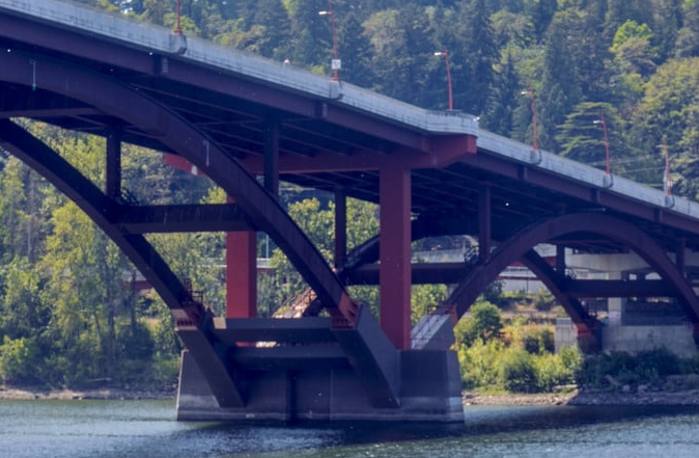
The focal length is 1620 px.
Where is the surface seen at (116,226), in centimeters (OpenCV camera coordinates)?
(-1136, -7, 7974)

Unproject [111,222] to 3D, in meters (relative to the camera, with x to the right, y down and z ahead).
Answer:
(-11.58, -0.28, 79.57)

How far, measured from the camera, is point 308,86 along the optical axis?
7734 centimetres

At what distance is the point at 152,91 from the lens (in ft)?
248

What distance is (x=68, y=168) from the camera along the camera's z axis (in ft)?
250

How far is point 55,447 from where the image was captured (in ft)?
252

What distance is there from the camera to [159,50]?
6770 centimetres

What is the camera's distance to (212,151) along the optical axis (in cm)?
7515

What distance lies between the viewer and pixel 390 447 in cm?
7496

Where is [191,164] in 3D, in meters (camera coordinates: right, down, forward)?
(-7.63, -3.08, 78.99)

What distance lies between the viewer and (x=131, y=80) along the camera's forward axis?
71.5 metres

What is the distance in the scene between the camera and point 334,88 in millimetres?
78990
